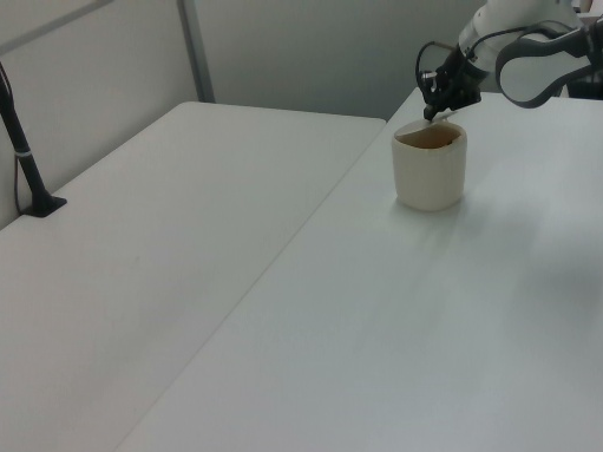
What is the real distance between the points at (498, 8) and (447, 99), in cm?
22.7
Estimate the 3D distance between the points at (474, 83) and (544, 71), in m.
0.216
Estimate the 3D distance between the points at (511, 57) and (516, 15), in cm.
8.6
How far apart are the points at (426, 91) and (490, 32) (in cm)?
18.1
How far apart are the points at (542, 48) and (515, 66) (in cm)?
4.5
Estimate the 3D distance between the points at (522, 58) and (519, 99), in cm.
6.1
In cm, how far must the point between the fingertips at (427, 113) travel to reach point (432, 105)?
3.5
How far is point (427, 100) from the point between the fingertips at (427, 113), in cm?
5.8
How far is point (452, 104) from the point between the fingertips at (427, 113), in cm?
5.8
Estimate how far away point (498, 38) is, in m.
1.125
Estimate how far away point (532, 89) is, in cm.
104.2
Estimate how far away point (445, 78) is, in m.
1.245
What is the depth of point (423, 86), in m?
1.261
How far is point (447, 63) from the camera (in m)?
1.223
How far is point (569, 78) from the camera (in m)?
1.016
